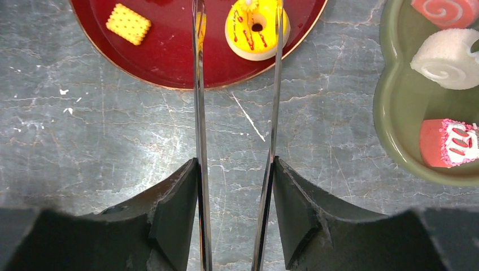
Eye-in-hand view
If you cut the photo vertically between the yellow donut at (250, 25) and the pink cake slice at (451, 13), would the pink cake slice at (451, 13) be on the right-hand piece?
yes
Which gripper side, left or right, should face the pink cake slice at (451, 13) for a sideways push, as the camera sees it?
right
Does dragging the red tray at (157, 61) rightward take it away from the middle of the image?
no
